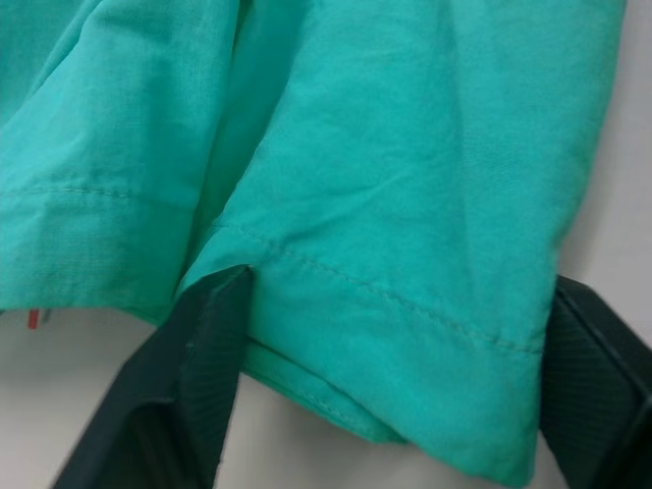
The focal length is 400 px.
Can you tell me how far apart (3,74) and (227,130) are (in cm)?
8.2

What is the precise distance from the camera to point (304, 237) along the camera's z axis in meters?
0.100

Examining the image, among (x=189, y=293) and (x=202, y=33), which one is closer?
(x=189, y=293)

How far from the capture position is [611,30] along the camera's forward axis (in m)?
0.093

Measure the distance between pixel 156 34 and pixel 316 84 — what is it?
0.044 meters

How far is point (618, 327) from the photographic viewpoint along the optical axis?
0.221 feet

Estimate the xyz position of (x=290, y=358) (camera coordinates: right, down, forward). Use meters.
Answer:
(-0.008, 0.027, 0.095)

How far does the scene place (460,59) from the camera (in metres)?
0.099

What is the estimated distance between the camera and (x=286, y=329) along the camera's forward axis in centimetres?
9.7

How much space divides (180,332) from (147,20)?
84mm

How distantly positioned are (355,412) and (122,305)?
0.058 metres

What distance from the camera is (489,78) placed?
0.309ft

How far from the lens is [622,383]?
6.1 centimetres

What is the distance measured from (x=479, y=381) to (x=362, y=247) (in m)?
0.038

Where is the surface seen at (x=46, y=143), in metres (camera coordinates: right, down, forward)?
(-0.068, -0.025, 0.096)

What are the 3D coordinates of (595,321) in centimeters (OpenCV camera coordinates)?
(4.6, 1.3, 6.8)

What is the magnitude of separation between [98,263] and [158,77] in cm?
4.9

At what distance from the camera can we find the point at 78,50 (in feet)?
0.339

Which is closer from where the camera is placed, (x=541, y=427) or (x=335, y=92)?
(x=541, y=427)

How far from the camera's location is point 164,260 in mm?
101
